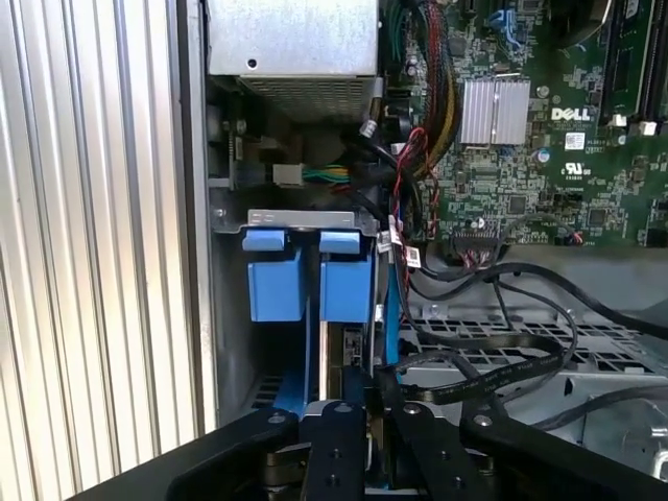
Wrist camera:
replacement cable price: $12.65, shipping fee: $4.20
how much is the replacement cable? $12.65
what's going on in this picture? a black gripper reaches into an open computer case with blue plastic parts, bundles of cables and a green circuit board.
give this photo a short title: robot gripper inside an open dell computer
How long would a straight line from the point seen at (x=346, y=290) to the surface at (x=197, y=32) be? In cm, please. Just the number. 11.2
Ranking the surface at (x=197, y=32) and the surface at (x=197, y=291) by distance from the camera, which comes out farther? surface at (x=197, y=291)
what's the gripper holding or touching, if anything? can't tell for sure, its tips are near some cables
